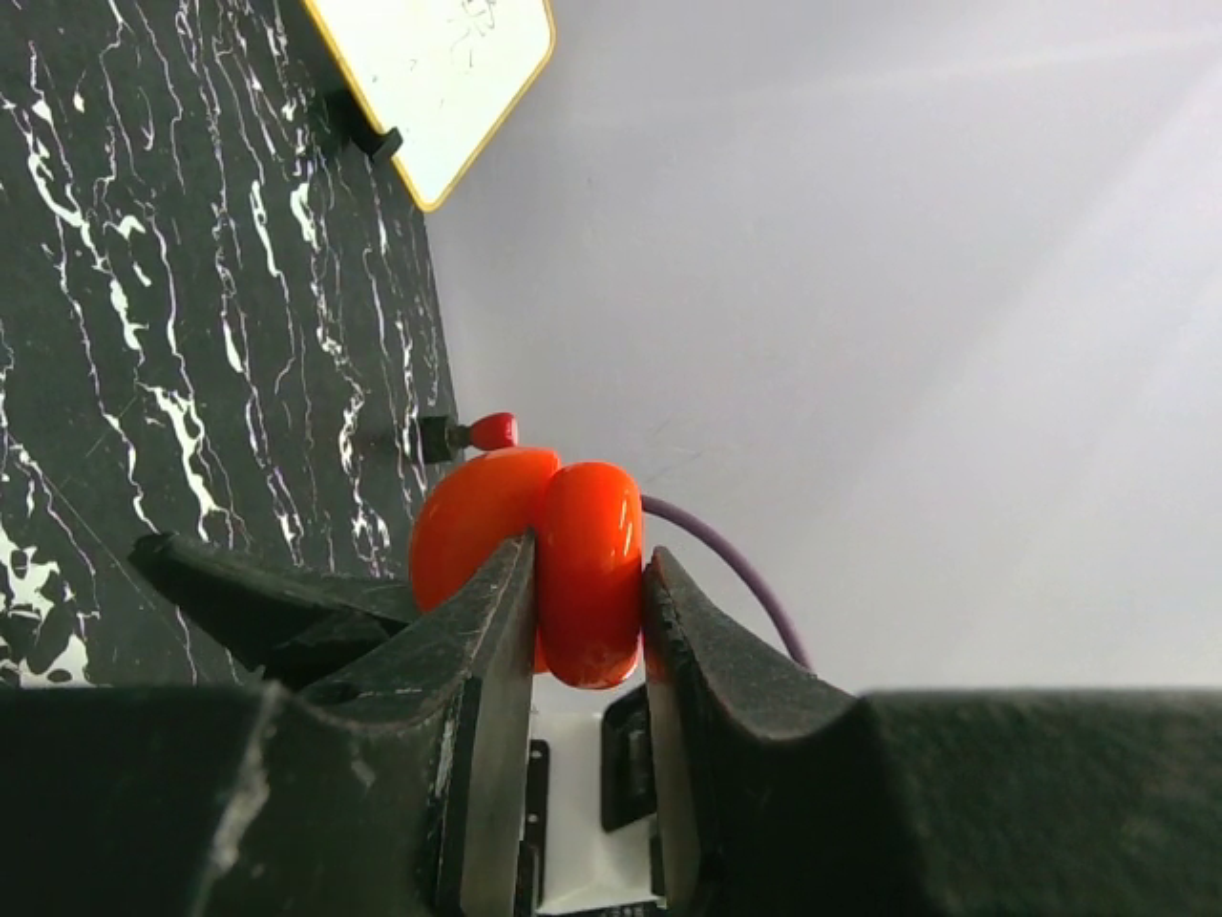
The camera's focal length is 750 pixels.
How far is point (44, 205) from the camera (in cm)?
27.3
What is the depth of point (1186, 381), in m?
0.684
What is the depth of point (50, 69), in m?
0.281
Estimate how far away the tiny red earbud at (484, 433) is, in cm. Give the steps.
Physical size: about 4.3 cm
Edge pixels: (468, 437), (516, 427)
Size in the image = sqrt((516 - 468)^2 + (437 - 427)^2) = 49 px
Distance from the camera = focal length * physical size / size in the image = 750 * 4.3 / 49 = 65.8 cm
